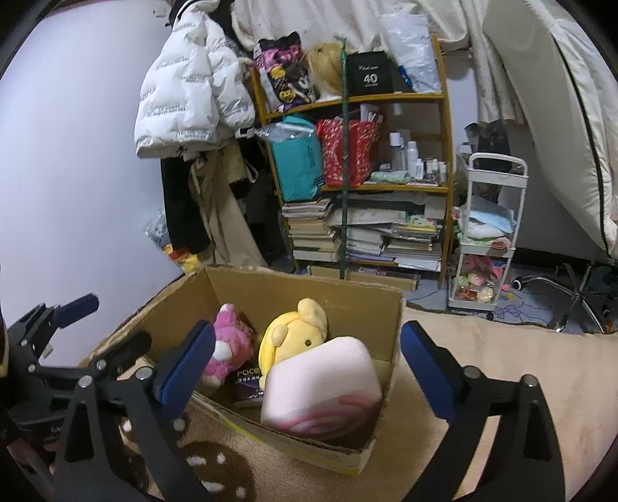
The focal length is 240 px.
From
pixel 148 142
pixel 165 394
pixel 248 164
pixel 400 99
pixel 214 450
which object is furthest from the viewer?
pixel 248 164

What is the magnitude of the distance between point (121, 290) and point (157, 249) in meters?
0.294

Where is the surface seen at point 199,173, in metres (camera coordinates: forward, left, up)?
(0.871, 0.448, 0.342)

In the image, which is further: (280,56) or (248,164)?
(248,164)

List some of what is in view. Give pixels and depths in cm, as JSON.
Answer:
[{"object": "dark booklet", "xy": [249, 380], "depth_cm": 22.6}, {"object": "pink soft cushion", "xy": [320, 386], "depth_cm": 12.2}, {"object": "yellow plush", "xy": [297, 331], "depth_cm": 21.3}, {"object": "open cardboard box", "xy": [309, 293], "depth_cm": 23.9}]

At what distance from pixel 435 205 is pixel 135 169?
4.425 ft

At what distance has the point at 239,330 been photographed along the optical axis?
9.32 inches

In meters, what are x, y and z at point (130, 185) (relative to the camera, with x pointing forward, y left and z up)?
(0.883, 0.856, 0.345)

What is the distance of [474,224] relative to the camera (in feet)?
1.947

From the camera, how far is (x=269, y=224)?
1148 mm

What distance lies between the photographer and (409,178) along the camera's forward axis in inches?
30.53

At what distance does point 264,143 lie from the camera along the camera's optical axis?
3.363 ft

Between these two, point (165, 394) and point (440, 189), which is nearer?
point (165, 394)

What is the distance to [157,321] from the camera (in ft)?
0.729

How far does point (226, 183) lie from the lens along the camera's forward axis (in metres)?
0.949

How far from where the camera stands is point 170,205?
88.6cm

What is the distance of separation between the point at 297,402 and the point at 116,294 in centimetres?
123.1

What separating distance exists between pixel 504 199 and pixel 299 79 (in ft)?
2.997
